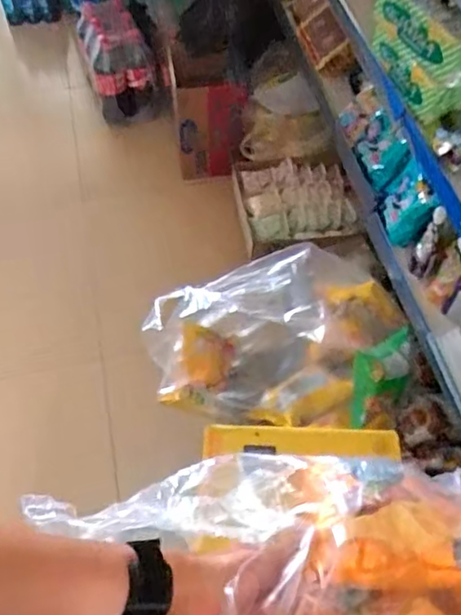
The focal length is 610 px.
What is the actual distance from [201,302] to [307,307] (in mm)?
206

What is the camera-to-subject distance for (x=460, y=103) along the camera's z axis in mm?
1108

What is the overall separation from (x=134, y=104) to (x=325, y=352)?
52.42 inches

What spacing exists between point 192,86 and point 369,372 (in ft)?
4.022

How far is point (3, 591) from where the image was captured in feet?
1.357

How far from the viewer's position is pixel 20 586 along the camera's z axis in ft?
1.370

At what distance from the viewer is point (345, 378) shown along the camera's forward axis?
1215mm

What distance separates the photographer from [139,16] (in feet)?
6.711

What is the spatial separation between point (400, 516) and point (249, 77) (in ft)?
5.399

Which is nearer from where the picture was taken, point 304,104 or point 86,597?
point 86,597

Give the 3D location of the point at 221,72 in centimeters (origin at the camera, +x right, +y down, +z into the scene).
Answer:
(-2.6, -75.7, 192.6)

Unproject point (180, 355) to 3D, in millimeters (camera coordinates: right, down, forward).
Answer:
(-102, 98, 1272)

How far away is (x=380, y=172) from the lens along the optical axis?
1.357 meters

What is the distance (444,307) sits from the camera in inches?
45.43

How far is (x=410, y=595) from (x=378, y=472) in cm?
11.5

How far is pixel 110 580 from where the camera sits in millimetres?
452

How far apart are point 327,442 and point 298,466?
0.445 feet

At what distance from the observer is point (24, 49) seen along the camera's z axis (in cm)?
233.0

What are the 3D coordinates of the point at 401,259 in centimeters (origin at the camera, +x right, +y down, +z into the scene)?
(36.4, -10.3, 127.8)
